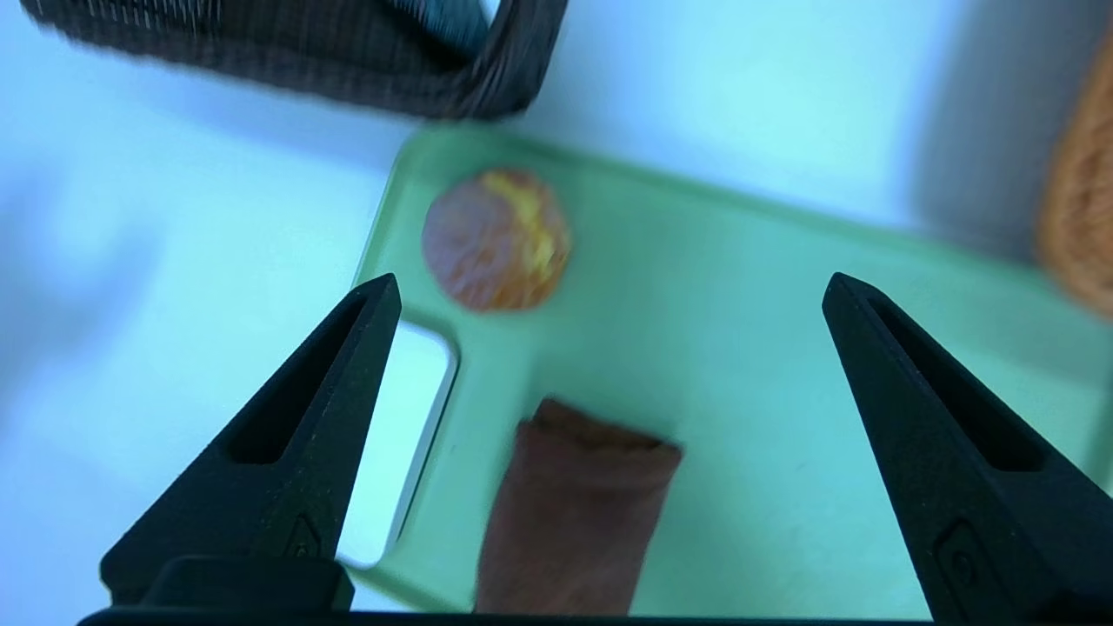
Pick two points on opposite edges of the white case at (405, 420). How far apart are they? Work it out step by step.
True span ~ 13.3 cm
Opposite edges: (363, 568), (431, 330)
Span in pixels = sqrt((431 - 363)**2 + (568 - 330)**2) = 248 px
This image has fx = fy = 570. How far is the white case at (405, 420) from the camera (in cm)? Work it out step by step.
Distance from the camera = focal length * true span / span in pixels = 570 * 13.3 / 248 = 30.6 cm
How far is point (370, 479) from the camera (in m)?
0.31
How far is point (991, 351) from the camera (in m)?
0.27
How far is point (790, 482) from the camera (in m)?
0.28
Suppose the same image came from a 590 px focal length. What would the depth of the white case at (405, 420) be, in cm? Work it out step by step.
Distance from the camera = focal length * true span / span in pixels = 590 * 13.3 / 248 = 31.6 cm
